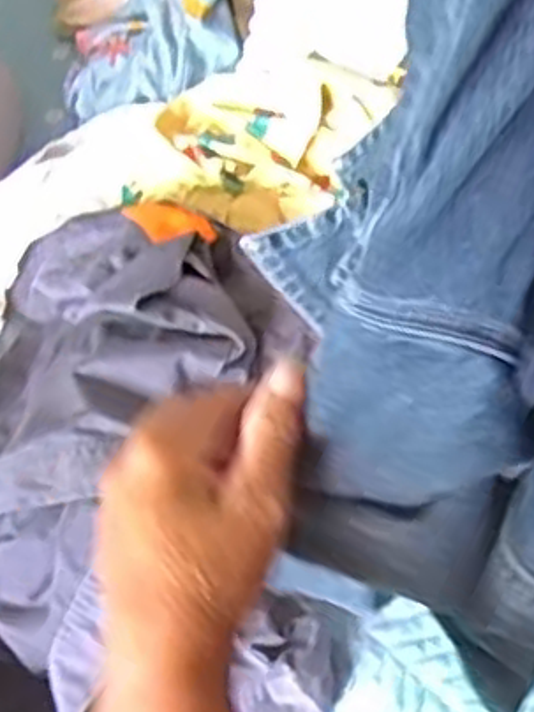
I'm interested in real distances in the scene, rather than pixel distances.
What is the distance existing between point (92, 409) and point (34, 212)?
0.292 m

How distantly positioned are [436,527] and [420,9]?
203mm

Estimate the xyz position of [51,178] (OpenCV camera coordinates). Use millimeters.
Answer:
(-214, -178, 1046)

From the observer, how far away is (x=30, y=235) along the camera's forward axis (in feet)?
3.389

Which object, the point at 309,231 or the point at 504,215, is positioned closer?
the point at 504,215

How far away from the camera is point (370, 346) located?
36.1cm

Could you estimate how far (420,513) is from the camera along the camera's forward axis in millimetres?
384

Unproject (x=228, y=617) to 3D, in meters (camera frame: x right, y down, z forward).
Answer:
(-0.012, 0.085, 0.346)

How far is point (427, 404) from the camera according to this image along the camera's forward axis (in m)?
0.373

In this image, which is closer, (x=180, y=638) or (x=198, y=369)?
(x=180, y=638)

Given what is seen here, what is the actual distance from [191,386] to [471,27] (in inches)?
24.72

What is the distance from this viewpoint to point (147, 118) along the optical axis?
104.0cm

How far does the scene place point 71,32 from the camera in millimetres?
1259

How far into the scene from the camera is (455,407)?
372 millimetres

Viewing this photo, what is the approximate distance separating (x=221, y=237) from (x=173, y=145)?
13.4 cm

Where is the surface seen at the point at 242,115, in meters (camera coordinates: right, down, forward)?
(-0.025, -0.243, 1.031)

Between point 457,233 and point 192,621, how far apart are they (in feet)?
0.492

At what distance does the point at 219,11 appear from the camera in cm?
107.1

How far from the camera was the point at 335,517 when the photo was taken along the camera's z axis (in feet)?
1.296

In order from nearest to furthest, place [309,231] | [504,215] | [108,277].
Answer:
[504,215]
[309,231]
[108,277]

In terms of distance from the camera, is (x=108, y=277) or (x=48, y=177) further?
(x=48, y=177)

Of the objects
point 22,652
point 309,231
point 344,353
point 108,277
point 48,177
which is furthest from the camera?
point 48,177

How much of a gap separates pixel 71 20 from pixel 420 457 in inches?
40.66
